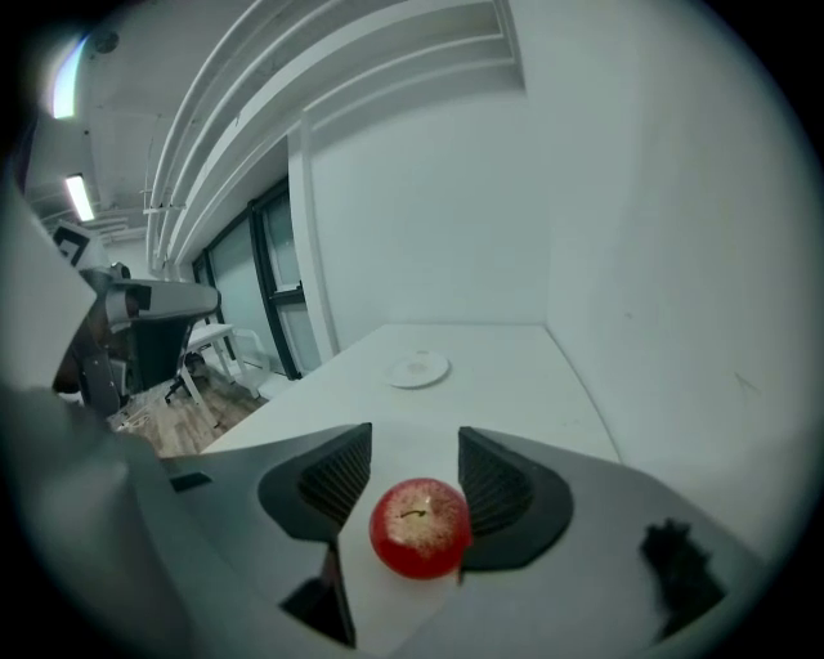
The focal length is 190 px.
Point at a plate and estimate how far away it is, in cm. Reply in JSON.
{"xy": [420, 372], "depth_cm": 41.1}
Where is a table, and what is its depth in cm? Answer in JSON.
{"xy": [541, 375], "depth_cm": 34.5}
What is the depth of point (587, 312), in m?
0.295
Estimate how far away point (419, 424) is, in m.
0.282
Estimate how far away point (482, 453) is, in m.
0.082
